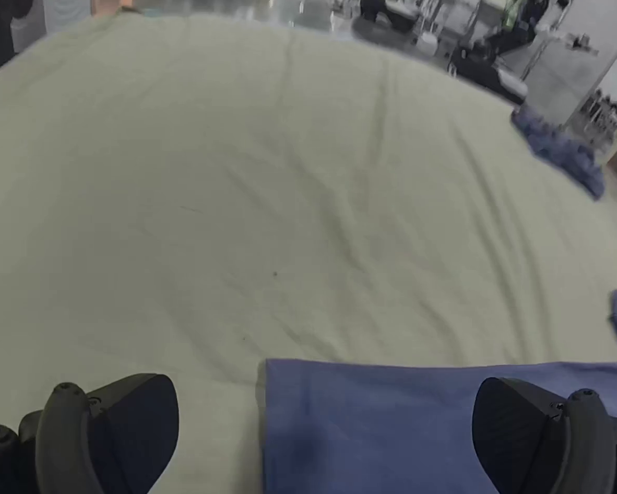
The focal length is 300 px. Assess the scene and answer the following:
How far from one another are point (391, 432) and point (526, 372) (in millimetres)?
130

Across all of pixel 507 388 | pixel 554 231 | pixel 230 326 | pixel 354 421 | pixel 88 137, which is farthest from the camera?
pixel 554 231

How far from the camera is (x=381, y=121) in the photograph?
362 mm

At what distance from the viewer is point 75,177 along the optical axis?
0.20 metres

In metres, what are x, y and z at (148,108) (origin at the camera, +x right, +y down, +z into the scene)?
(-0.180, -0.151, 0.277)

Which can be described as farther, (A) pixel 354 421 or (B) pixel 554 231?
(B) pixel 554 231

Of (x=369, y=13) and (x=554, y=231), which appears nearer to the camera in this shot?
(x=554, y=231)

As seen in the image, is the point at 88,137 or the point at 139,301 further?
the point at 88,137

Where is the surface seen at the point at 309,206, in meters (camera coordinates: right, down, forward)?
(0.001, -0.033, 0.240)

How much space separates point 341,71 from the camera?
0.44 metres

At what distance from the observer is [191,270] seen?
0.603 feet

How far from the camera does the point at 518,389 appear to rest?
67 mm

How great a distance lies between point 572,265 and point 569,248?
0.04m

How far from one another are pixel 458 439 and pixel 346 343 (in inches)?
3.91

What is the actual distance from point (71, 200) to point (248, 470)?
230 mm

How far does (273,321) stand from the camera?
0.577 feet

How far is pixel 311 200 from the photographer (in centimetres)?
24.4

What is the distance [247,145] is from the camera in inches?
10.61

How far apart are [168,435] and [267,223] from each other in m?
0.16

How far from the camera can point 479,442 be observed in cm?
7.5

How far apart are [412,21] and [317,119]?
12.433 feet

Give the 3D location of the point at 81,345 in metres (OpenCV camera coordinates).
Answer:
(-0.135, 0.059, 0.137)

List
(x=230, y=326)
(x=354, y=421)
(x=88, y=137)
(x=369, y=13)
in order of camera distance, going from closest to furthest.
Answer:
(x=354, y=421) → (x=230, y=326) → (x=88, y=137) → (x=369, y=13)
